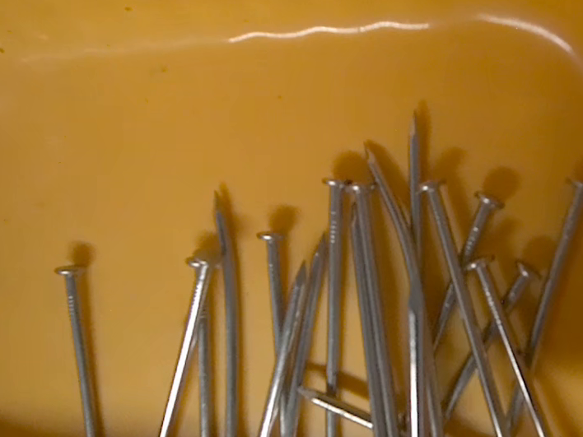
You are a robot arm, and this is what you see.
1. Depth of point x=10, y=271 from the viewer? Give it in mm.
Close to 173 millimetres.
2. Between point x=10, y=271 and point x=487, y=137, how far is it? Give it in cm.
Around 13.4 centimetres, point to point.
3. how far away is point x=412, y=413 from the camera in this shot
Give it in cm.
It's roughly 12.3 centimetres from the lens.
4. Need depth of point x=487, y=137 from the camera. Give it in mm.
Somewhere near 116 millimetres.
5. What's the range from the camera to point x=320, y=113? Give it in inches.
It's roughly 5.2 inches from the lens.
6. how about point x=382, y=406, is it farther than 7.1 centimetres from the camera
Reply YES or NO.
YES
